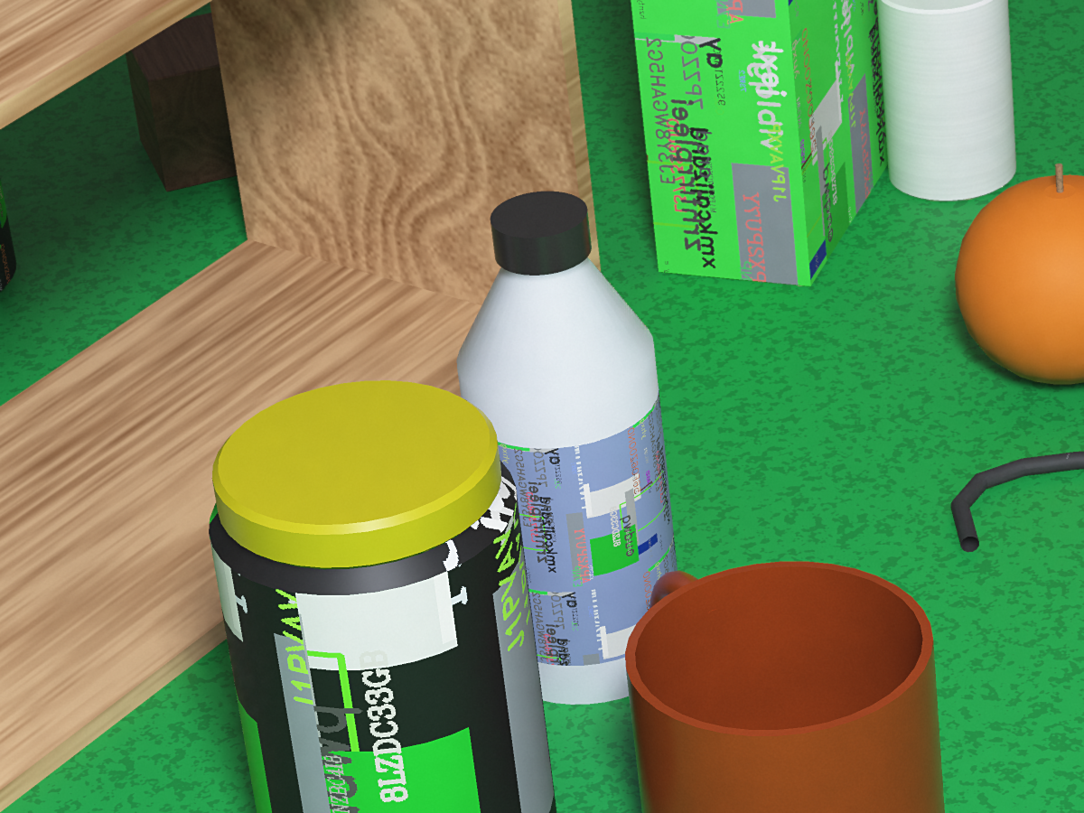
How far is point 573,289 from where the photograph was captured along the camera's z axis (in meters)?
1.258

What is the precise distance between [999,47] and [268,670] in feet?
1.626

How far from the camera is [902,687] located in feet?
3.846

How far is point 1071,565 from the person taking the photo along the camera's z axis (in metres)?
1.354

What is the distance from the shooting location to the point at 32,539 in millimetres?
1421

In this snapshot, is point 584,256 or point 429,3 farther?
point 429,3

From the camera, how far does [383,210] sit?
1.539 metres

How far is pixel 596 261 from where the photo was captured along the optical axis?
1490 mm

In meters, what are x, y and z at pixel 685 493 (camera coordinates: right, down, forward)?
(0.049, 0.030, 1.417)

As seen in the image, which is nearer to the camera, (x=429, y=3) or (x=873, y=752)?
(x=873, y=752)

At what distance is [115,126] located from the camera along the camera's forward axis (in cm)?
170.9

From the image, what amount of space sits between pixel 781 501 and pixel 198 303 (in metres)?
0.268

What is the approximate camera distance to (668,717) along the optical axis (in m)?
1.173

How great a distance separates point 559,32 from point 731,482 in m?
0.169

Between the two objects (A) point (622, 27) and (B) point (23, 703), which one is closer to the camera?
(B) point (23, 703)

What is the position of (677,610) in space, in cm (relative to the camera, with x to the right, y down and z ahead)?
(4.0, 6.1, 122.7)

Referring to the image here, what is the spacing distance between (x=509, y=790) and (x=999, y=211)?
33.2 centimetres
